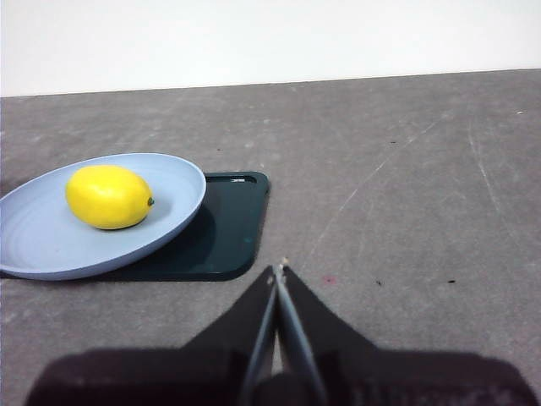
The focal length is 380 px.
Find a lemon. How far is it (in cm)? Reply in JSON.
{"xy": [107, 196], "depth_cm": 32.3}
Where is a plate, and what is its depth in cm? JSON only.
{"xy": [47, 244], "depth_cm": 33.9}
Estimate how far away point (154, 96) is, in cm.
70.6
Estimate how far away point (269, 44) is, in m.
0.69
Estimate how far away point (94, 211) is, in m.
0.33
